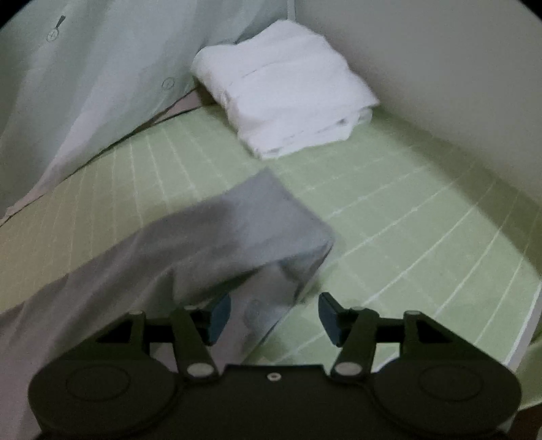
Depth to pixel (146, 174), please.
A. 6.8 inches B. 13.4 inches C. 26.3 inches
B
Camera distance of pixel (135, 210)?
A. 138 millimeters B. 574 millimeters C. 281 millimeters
C
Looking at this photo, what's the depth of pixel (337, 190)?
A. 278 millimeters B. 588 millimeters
A
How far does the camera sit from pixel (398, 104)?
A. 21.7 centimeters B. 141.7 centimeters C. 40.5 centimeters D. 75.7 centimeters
C
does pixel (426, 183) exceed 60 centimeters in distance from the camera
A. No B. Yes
A
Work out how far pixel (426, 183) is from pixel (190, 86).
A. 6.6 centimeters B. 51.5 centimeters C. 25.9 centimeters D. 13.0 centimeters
B
